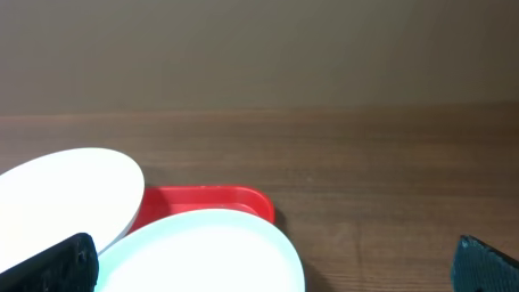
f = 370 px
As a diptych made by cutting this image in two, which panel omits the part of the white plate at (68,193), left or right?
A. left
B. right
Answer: B.
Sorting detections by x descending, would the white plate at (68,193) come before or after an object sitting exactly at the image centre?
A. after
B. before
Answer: A.
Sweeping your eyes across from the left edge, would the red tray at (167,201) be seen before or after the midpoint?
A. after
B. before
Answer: B.
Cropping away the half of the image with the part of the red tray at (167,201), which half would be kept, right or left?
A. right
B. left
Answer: A.
